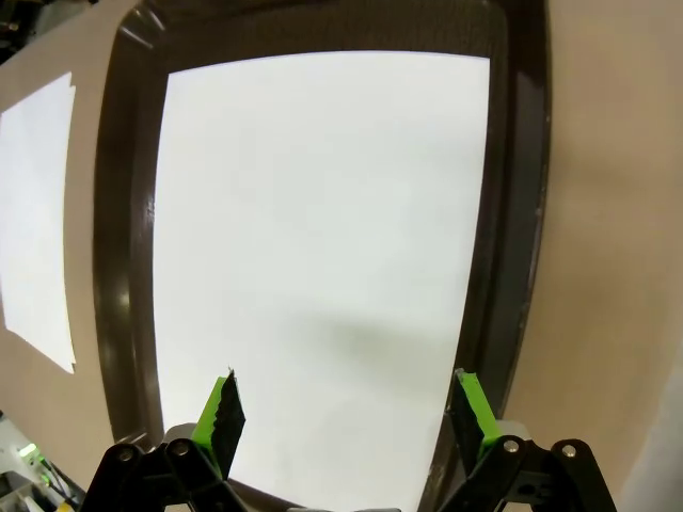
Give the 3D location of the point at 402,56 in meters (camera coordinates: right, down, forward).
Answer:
(0.031, -0.112, 0.181)

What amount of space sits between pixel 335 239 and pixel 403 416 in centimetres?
10.7

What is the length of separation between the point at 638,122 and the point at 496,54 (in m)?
0.086

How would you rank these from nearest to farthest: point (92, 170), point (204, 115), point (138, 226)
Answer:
point (204, 115), point (138, 226), point (92, 170)

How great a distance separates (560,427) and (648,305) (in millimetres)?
82

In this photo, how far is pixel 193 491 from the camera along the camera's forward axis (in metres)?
0.077

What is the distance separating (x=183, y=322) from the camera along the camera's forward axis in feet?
0.832

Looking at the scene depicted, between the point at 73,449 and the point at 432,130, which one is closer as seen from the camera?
the point at 432,130

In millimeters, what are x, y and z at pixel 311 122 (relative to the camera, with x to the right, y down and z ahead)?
(-18, -81, 203)

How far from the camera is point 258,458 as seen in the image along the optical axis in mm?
250

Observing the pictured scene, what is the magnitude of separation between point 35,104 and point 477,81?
452 mm

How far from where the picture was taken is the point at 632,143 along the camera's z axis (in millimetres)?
154

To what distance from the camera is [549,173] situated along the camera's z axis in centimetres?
16.8

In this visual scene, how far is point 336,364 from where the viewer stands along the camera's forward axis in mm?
218

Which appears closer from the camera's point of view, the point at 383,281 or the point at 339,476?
the point at 383,281

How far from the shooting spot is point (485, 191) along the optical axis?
0.584ft

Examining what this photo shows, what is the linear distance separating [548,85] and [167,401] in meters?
0.332

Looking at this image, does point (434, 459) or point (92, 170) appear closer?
point (434, 459)

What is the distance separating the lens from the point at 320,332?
0.715 ft

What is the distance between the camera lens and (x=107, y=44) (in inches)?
10.17

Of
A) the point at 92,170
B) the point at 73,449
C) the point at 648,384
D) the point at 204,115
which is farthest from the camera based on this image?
the point at 73,449

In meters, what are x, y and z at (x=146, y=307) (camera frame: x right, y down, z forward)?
(-0.148, 0.030, 0.264)

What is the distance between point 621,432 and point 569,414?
0.040 m
